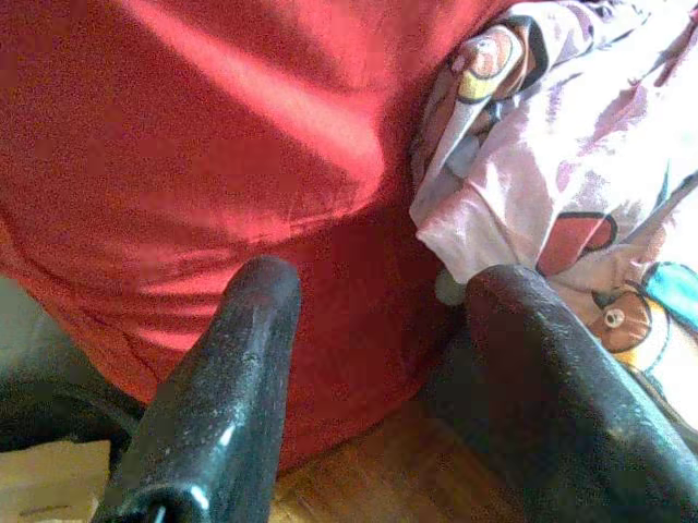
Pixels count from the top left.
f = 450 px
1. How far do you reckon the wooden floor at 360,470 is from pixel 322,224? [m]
0.46 metres
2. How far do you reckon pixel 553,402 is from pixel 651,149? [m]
0.30 metres
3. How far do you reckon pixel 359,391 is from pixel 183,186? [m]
0.44 metres
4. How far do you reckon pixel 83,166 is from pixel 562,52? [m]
0.31 metres
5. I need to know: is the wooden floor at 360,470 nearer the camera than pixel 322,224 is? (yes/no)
no
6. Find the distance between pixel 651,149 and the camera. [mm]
289 millimetres
